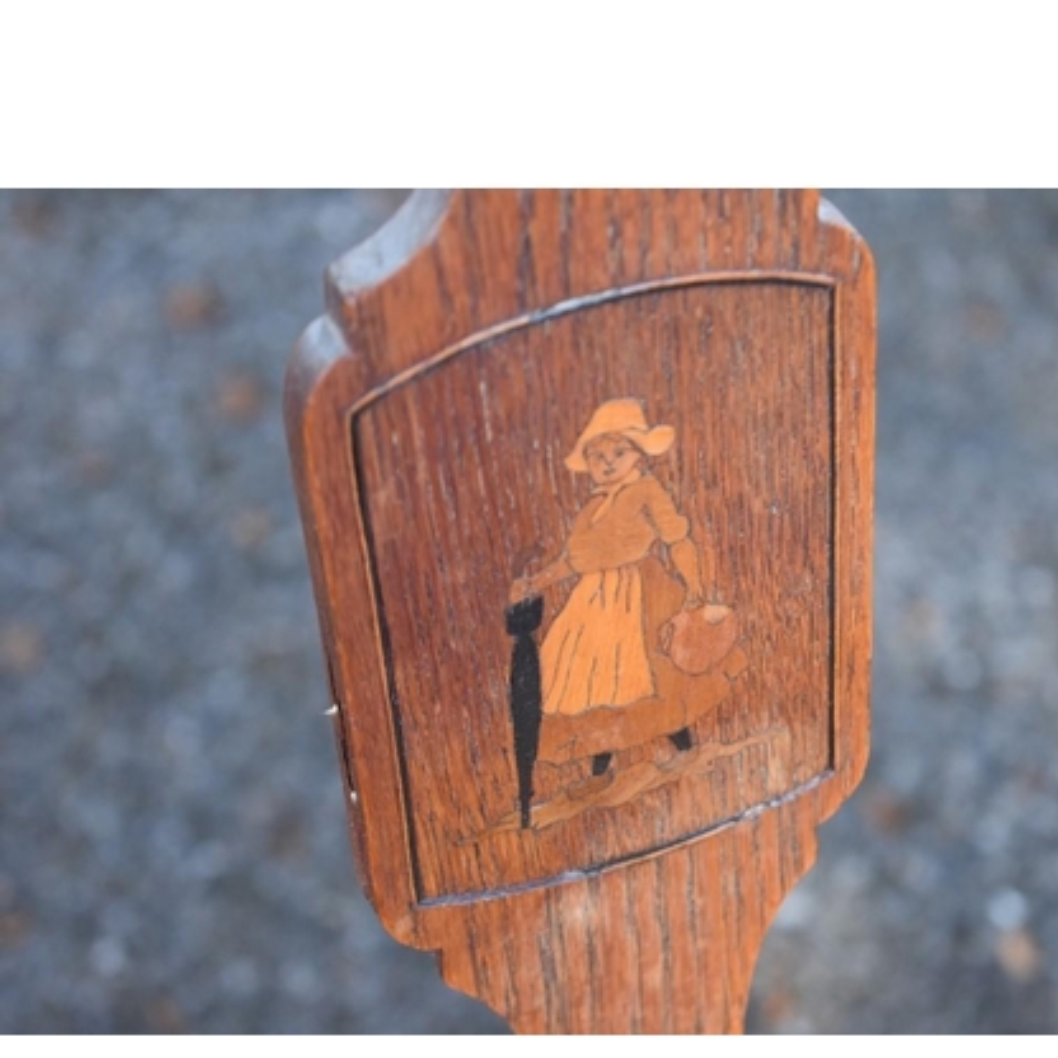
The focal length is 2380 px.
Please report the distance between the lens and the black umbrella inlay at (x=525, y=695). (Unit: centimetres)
47.4 cm

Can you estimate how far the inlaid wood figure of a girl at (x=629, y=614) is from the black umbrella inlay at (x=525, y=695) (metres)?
0.026 m

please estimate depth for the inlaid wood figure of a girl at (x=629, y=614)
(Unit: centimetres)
47.4 cm

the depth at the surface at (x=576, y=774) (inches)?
19.2 in

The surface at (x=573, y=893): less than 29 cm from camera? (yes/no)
no

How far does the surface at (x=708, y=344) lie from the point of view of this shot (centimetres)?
44.9 cm

